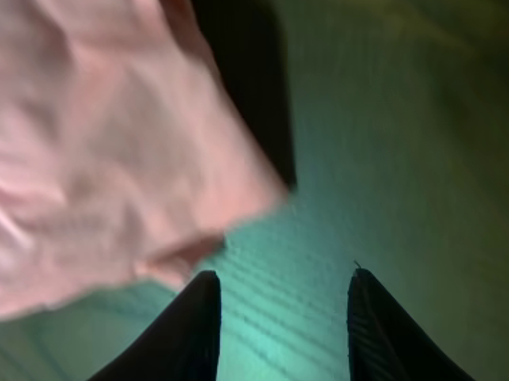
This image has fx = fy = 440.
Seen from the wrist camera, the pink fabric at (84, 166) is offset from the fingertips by 3.3 inches left.
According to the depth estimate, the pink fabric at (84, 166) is 7.3 inches from the camera.
